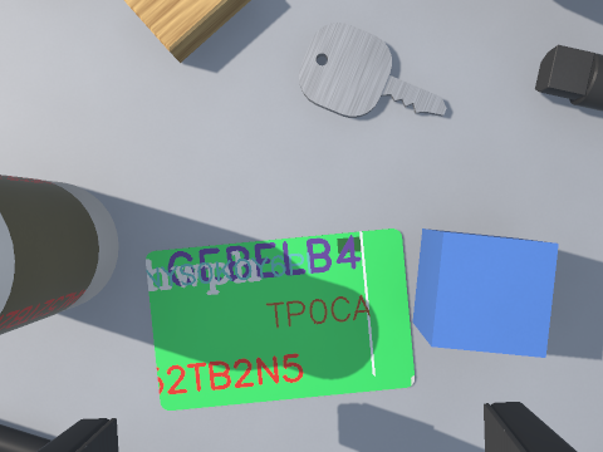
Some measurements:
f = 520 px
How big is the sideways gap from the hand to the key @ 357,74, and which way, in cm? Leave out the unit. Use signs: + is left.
-1.5

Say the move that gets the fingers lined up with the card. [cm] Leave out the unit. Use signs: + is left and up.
1.1, 1.4

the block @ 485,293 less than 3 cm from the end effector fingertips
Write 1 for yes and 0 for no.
0

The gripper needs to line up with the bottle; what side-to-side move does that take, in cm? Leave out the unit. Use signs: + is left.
6.4

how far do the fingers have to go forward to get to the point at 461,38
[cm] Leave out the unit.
6.3

